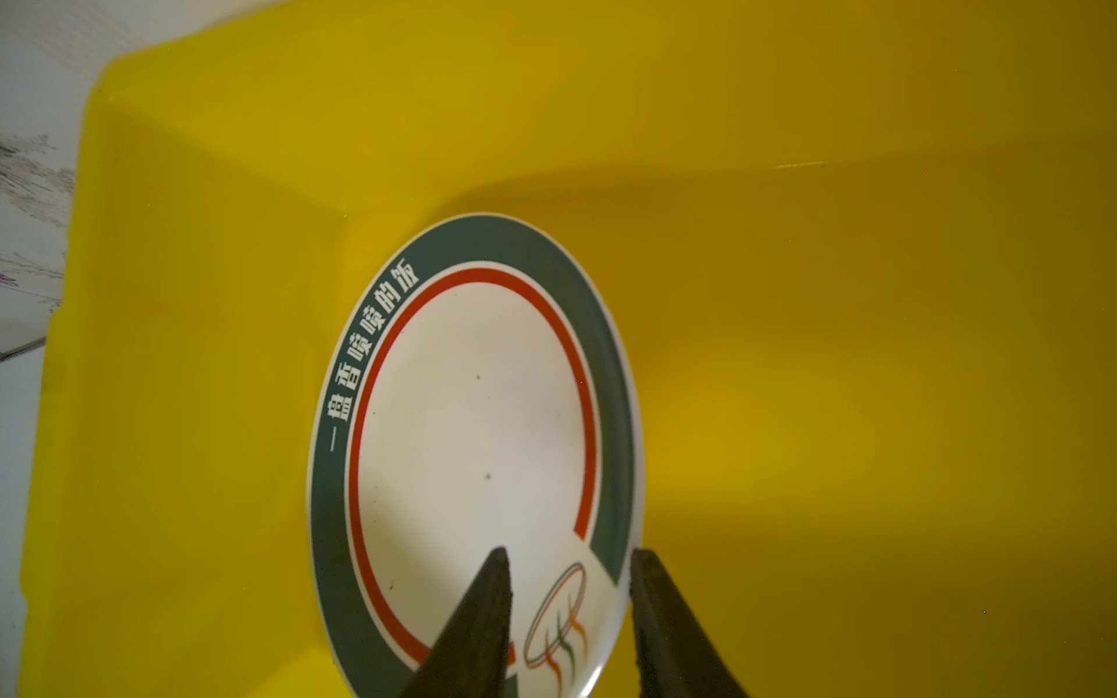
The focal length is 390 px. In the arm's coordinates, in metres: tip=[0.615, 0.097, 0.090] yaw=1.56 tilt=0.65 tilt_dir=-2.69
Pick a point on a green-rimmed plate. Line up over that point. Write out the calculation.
Green-rimmed plate: pixel (477, 423)
Going straight down, the gripper lands at: (578, 546)
Gap right in the image ~ -0.049 m
Gap up in the image ~ 0.028 m
Image right, in the arm's axes = (cos(yaw), sin(yaw)) = (cos(1.56), sin(1.56)) = (0.011, 1.000)
Image up, in the arm's axes = (-sin(yaw), cos(yaw)) = (-1.000, 0.011)
Move = gap right * image right + gap up * image up = -0.049 * (0.011, 1.000) + 0.028 * (-1.000, 0.011) = (-0.029, -0.049) m
New position = tip + move = (0.615, 0.097) + (-0.029, -0.049) = (0.586, 0.048) m
Length of the move = sqrt((-0.029)**2 + (-0.049)**2) = 0.057 m
Lined up before the move (within 0.02 m)? 0.057 >= 0.02, so no
